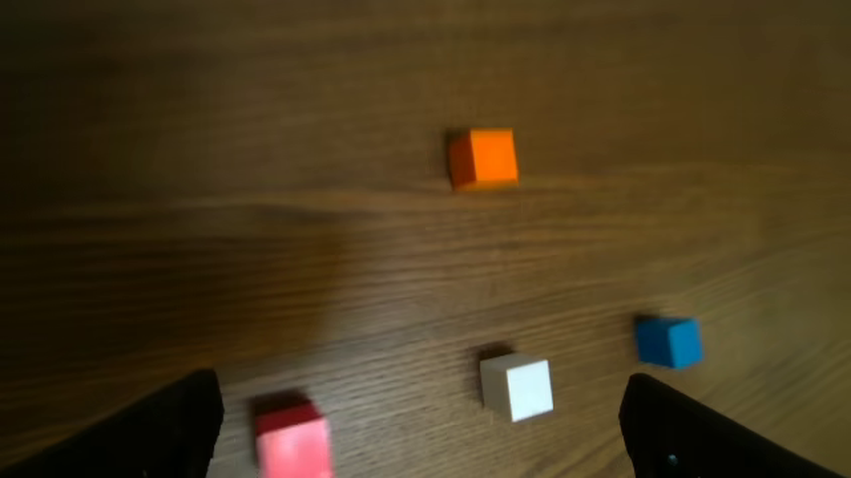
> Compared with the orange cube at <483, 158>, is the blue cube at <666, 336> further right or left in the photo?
Right.
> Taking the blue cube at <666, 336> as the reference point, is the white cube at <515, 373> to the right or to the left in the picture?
Left.
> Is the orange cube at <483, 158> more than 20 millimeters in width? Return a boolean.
True
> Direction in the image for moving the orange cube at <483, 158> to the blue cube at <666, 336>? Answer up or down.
Down.
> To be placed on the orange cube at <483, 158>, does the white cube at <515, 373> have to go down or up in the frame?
Up.
